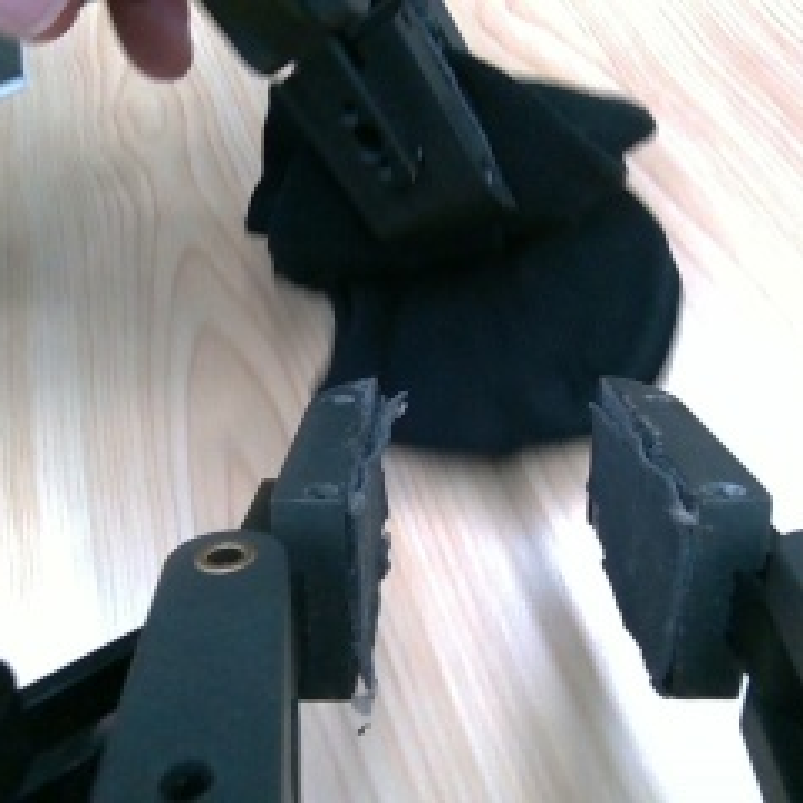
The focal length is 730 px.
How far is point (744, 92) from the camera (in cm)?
19.6
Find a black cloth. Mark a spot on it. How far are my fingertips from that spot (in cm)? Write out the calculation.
Where the fingertips would meet: at (487, 443), depth: about 11.2 cm
Black cloth: at (493, 312), depth: about 16.5 cm
Forward = object depth - fingertip depth = 16.5 - 11.2 = 5.3 cm
Right of the fingertips: about 0.5 cm
Down from the fingertips: about -2.6 cm
Distance = sqrt(forward^2 + right^2 + down^2) = sqrt(5.3^2 + 0.5^2 + (-2.6)^2) = 5.9 cm
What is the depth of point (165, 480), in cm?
16.4
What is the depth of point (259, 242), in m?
0.196
